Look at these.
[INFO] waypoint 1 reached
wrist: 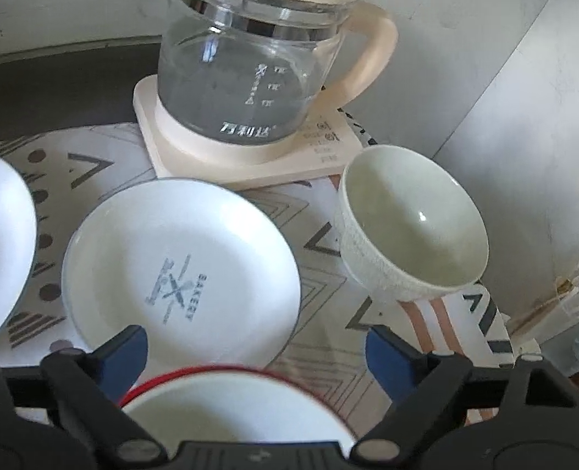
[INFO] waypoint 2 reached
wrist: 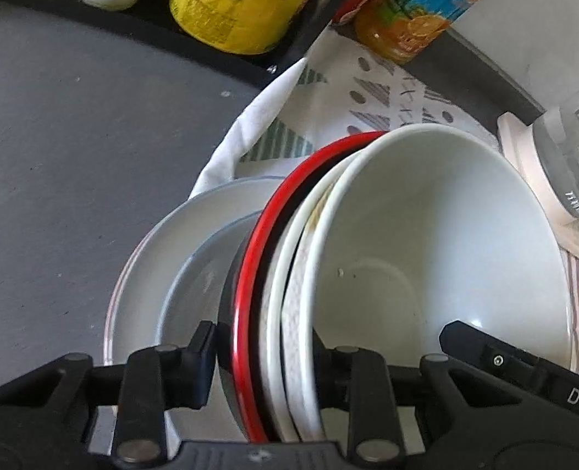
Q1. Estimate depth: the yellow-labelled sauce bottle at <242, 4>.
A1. 23.9 cm

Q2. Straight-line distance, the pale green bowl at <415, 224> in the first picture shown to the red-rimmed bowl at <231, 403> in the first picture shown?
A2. 27.8 cm

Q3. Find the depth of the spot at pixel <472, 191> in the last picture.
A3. 16.7 cm

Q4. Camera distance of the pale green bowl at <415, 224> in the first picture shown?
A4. 40.3 cm

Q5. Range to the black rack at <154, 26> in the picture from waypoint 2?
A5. 26.2 cm

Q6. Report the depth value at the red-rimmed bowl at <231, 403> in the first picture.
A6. 19.4 cm

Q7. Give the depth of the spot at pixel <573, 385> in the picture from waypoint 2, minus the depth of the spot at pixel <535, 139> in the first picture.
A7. -65.4 cm

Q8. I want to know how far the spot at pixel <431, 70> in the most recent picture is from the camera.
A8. 44.4 cm

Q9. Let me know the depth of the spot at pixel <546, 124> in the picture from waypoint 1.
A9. 74.9 cm

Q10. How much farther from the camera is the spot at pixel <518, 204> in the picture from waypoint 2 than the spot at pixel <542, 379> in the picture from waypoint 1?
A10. 7.7 cm

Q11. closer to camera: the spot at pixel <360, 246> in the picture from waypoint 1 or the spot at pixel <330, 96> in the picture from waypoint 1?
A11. The spot at pixel <360, 246> in the picture from waypoint 1

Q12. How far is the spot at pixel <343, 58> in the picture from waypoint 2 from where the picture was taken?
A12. 37.2 cm

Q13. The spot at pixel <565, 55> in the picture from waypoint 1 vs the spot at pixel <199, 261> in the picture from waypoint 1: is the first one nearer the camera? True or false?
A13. False

